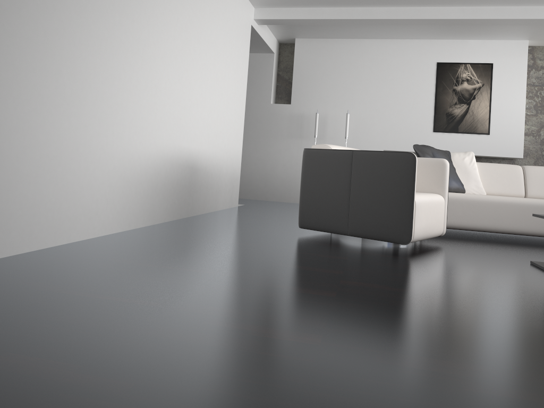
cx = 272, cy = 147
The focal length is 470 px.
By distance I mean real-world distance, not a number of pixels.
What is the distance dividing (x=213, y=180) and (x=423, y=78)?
3.61 metres

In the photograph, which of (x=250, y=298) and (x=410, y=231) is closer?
(x=250, y=298)

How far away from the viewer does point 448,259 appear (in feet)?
9.52

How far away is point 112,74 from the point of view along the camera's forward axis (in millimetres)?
2874

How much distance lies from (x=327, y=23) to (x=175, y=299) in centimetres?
483

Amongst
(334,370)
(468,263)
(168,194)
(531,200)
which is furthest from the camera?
(531,200)

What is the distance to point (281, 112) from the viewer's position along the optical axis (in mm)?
7127

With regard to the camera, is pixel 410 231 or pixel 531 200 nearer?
pixel 410 231

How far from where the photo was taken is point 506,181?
4.70 metres

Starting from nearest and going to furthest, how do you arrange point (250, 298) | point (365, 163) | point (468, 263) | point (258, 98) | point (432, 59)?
point (250, 298) < point (468, 263) < point (365, 163) < point (432, 59) < point (258, 98)

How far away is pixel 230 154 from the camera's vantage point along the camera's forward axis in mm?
5302

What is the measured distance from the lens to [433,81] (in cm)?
668

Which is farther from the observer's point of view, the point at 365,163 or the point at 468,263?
the point at 365,163

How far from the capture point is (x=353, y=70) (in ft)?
22.7

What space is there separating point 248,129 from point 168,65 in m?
3.65

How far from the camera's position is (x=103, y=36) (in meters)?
2.76

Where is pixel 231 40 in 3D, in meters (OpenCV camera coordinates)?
(-0.44, -1.17, 5.10)

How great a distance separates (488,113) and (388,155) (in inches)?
158

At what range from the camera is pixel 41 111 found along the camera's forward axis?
2290mm

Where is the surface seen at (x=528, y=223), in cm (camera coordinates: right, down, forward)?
(225, 66, 410)

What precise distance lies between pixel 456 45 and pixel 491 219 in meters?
3.32

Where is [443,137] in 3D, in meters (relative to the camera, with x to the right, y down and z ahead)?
(2.42, -0.15, 6.60)

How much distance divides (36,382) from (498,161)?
269 inches
